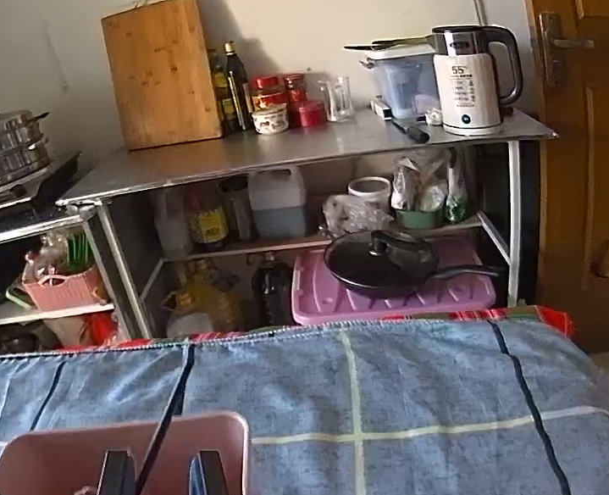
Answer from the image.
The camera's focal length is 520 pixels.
Prompt: Work out how far the spot at (116,282) is from the camera's viewpoint.
A. 9.4 ft
B. 0.9 ft
C. 4.3 ft
D. 1.9 ft
Response: C

Prompt: the depth at the spot at (592,255)?
A. 1.3 ft
B. 3.0 ft
C. 2.0 ft
D. 4.5 ft
Response: D

Prompt: If you measured from the camera, would the spot at (169,392) or the spot at (549,108) be closer?
A. the spot at (549,108)
B. the spot at (169,392)
Response: B

Prompt: At what distance from the camera does the spot at (465,230) appear?
A. 2.9 ft
B. 5.0 ft
C. 1.7 ft
D. 8.6 ft
Response: B

Prompt: Give me the depth of the spot at (208,13).
A. 2.3 ft
B. 3.3 ft
C. 4.7 ft
Response: C

Prompt: What's the distance to the spot at (237,281) from the camera position?
A. 2.8 ft
B. 5.6 ft
Response: B

Prompt: I'd like to know the distance between the spot at (549,108) and the spot at (237,281).
A. 3.6 ft
B. 7.4 ft
C. 15.2 ft
D. 1.8 ft
Response: A

